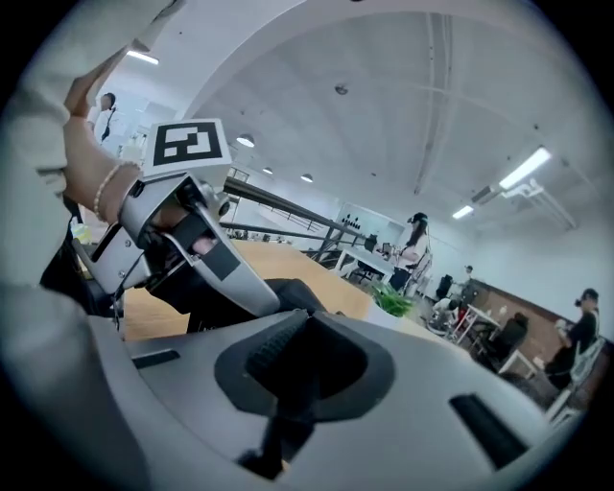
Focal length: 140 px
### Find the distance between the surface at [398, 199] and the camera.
5.126 m

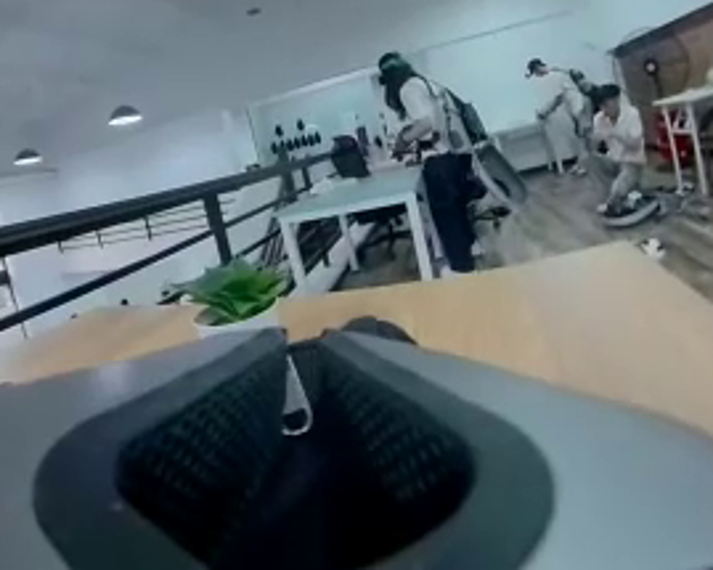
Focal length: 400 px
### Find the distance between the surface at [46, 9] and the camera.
3.050 m

